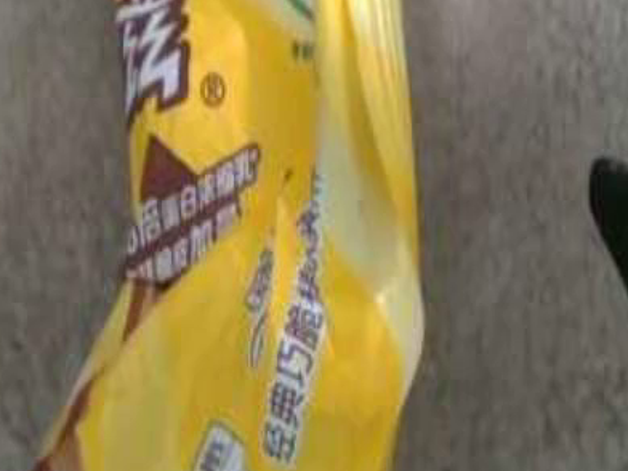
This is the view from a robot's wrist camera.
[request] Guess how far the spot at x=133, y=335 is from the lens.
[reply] 5.2 inches
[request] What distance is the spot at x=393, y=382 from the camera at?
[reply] 4.7 inches
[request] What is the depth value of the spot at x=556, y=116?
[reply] 6.4 inches
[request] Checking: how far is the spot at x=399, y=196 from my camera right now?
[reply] 4.7 inches
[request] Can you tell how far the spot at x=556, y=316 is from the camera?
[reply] 6.3 inches
